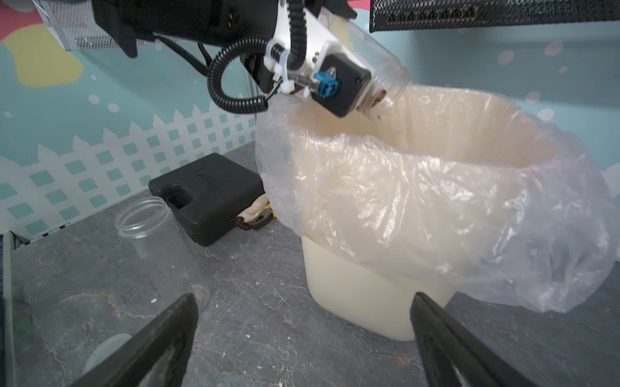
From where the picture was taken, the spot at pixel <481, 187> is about 0.127 meters away.
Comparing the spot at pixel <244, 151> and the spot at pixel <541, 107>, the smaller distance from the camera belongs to the spot at pixel <541, 107>.
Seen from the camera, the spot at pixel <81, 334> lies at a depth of 0.315 meters.
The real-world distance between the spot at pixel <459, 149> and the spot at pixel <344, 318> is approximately 0.270 meters.
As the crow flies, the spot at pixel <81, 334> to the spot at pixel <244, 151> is 0.573 meters.
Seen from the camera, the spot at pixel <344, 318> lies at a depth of 0.312 meters.
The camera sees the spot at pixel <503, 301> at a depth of 0.137 meters.
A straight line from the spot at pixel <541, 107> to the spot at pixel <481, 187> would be 0.463 meters long.
